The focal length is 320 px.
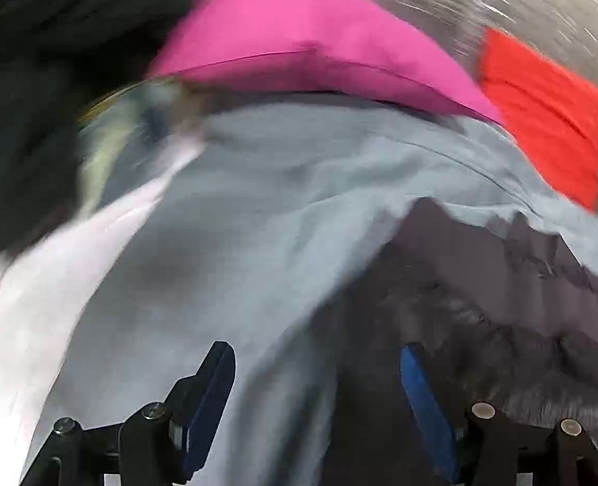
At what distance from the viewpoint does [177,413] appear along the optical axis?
0.070 metres

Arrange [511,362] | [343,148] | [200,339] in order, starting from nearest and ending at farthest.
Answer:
[511,362] → [200,339] → [343,148]

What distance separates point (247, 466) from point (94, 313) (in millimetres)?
179

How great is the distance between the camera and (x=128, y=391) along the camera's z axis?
19.4 cm

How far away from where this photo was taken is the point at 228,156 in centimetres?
38.5

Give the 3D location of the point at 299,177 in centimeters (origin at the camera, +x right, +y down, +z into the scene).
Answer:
(0.0, -7.9, 37.9)

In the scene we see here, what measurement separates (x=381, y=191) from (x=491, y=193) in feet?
0.570

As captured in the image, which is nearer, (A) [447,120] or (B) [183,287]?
(B) [183,287]

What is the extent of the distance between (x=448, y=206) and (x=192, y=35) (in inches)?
13.52

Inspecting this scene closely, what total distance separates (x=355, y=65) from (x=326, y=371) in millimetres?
286

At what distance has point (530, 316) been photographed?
0.216 m

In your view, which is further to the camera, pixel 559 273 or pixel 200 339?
pixel 559 273

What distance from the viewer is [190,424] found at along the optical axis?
2.61 inches

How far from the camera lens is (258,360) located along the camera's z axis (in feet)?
0.724

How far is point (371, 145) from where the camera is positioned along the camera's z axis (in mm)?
383

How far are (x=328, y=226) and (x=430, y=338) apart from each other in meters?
0.168

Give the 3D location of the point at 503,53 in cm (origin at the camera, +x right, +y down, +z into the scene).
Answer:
(47.7, -46.6, 55.7)

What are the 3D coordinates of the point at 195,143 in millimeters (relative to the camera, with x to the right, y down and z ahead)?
(-135, -132, 394)

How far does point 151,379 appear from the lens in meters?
0.203

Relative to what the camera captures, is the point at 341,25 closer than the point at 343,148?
Yes

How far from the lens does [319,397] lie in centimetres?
20.1

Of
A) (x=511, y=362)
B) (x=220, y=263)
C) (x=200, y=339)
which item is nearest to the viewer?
(x=511, y=362)

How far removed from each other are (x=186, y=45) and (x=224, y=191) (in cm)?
16.9
